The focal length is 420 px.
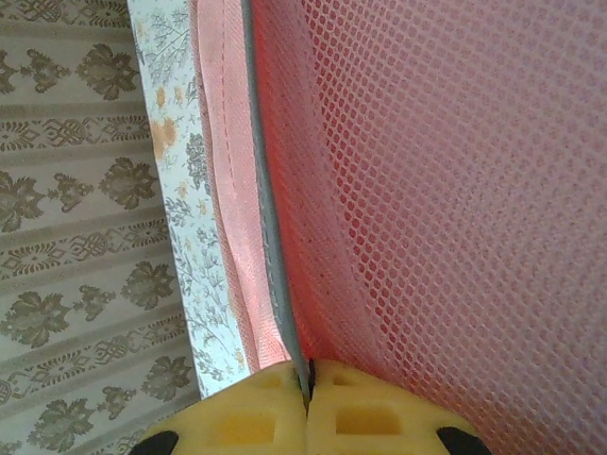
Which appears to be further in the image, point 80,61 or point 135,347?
point 135,347

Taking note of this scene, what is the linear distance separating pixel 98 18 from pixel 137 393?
49.5 cm

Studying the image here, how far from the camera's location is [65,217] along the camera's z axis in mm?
499

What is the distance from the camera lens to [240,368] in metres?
0.450

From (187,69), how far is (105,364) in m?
0.392

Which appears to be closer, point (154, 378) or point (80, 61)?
point (80, 61)

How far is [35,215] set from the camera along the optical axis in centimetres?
47.9

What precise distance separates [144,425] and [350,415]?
2.011 feet

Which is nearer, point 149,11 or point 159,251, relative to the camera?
point 149,11

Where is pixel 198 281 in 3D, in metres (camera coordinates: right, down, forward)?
(-0.123, 0.062, 0.484)

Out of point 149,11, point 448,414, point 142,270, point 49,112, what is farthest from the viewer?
point 142,270

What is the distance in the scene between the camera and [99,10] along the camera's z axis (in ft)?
1.655

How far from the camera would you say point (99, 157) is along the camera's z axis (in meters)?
0.518

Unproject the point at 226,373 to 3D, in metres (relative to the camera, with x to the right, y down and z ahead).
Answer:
(-0.089, 0.169, 0.480)

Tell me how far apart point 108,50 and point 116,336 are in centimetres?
37.0

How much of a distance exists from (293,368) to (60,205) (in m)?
0.506

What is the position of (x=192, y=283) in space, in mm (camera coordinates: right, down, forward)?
(-133, 67, 499)

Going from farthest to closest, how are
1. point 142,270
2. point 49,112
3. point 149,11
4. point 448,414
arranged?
point 142,270, point 49,112, point 149,11, point 448,414

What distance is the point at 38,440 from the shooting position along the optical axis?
49.8 centimetres

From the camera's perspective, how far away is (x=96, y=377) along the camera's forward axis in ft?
1.756

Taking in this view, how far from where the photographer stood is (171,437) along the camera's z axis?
61 millimetres

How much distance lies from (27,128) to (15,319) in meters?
0.221

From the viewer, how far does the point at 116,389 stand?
0.553 m
